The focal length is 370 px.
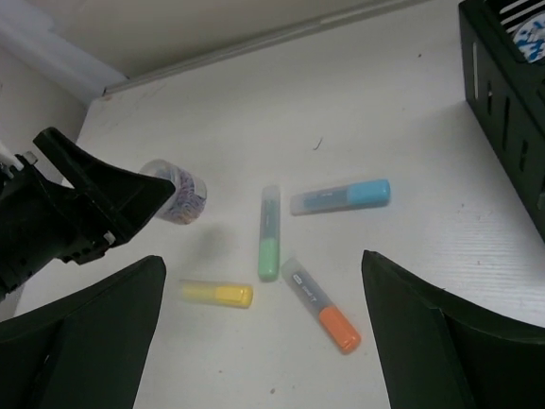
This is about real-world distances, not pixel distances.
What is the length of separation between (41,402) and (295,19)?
2.041 feet

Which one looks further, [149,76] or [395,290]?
[149,76]

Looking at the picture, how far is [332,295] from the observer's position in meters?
0.395

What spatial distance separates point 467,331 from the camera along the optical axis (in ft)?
0.231

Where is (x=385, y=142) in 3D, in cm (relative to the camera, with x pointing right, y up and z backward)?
(13.1, 7.2, -43.3)

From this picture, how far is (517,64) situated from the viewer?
0.857ft

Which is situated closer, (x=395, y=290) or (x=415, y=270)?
(x=395, y=290)

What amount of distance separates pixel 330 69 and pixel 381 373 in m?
0.385

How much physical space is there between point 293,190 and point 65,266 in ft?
1.410

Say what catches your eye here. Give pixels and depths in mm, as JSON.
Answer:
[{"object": "green marker", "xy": [269, 239], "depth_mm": 441}, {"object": "black organizer", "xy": [515, 126], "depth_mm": 280}]

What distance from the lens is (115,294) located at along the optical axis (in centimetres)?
10.5

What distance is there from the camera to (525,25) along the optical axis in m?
0.304

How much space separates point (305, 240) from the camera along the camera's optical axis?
1.426ft

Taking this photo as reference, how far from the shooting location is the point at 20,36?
2.436 feet

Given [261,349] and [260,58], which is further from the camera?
[260,58]

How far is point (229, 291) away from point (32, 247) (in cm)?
22.7

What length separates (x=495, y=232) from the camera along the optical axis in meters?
0.344

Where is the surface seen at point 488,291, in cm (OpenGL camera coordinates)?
(19.4, -7.8, -32.9)
